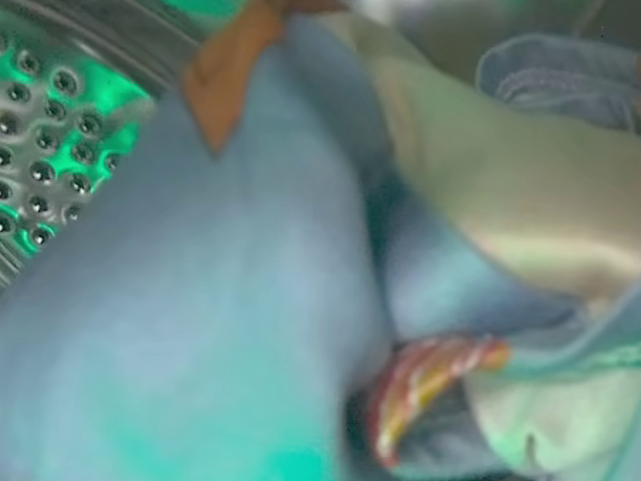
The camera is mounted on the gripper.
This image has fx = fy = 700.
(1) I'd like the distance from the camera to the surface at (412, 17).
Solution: Around 27.1 cm.
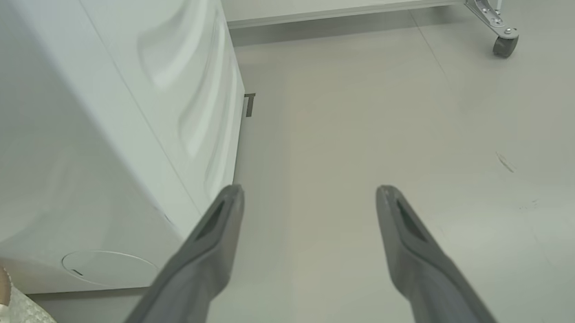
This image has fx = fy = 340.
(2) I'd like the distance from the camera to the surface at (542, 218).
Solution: Around 47.8 cm.
